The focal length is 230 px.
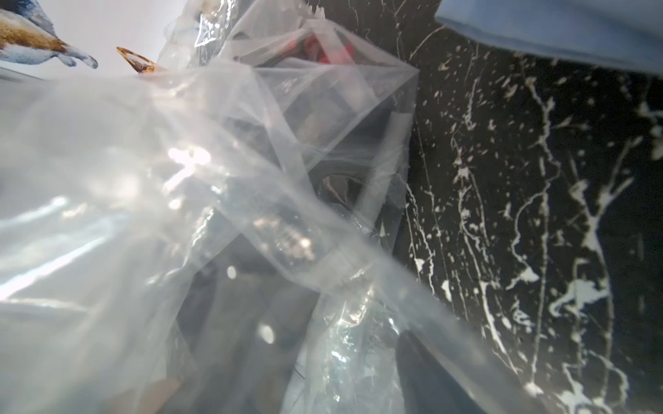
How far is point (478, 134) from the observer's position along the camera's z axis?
133 millimetres

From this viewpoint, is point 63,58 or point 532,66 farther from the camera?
point 63,58

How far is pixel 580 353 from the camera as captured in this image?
0.103 m

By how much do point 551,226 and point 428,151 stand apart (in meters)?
0.071

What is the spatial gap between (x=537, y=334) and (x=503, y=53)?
5.43 inches

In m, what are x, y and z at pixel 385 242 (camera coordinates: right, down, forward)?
(0.047, 0.022, 0.168)

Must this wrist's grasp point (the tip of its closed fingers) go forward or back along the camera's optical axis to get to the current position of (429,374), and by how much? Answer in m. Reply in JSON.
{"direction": "back", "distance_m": 0.025}

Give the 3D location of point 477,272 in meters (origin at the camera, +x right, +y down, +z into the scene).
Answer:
(0.088, 0.033, 0.130)

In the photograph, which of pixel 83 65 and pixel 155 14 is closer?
pixel 155 14

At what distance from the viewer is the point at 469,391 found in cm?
12.6

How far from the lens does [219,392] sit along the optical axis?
0.089 meters

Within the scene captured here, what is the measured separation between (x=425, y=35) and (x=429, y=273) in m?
0.147

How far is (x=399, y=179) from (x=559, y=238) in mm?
86

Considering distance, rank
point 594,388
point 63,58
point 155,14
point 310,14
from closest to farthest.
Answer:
point 594,388 < point 310,14 < point 155,14 < point 63,58

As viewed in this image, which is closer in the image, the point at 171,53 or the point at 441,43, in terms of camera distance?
the point at 441,43

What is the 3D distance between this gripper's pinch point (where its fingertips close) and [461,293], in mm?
91

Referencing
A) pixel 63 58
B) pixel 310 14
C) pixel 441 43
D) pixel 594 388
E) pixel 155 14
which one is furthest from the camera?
pixel 63 58

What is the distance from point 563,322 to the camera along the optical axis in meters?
0.107

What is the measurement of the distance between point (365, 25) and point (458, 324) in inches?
8.37

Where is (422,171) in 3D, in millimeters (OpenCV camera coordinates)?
(66, -24, 153)

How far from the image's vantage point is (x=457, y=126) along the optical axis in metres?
0.140

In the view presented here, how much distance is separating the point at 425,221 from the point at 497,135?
5.8cm

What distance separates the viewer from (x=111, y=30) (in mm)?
416

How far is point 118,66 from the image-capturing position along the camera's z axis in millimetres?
484

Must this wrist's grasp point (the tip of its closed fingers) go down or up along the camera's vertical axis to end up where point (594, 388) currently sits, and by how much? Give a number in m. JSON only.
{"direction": "down", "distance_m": 0.022}

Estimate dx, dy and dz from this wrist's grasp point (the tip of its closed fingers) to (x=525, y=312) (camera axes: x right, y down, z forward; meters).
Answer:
(0.102, -0.002, 0.021)

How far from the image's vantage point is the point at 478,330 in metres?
0.129
